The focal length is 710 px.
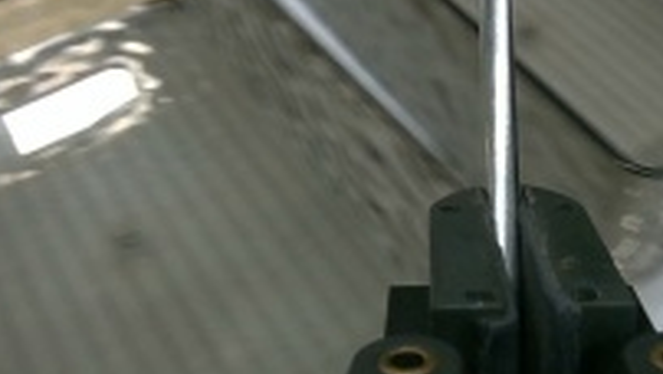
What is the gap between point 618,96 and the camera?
29.6 cm

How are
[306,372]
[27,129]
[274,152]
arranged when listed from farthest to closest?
1. [27,129]
2. [274,152]
3. [306,372]

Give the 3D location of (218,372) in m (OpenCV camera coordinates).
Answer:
(-0.036, 0.060, 0.239)

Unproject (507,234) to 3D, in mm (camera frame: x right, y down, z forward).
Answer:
(25, 7, 97)

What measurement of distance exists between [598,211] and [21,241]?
0.680 feet

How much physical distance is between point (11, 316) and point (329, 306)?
4.26 inches

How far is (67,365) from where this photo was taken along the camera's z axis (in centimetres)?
24.7

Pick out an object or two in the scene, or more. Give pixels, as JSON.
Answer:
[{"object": "metal chopstick", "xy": [493, 14]}]

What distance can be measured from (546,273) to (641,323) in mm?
12

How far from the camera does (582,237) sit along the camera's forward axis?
0.289ft

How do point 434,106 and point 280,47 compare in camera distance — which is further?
point 434,106

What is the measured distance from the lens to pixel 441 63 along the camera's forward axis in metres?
0.251

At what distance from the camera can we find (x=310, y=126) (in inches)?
10.51

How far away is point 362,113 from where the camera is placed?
21.3 centimetres

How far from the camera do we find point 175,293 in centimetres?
25.9

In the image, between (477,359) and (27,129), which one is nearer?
(477,359)

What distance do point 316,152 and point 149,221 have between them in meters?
0.067

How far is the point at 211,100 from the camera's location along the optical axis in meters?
0.317
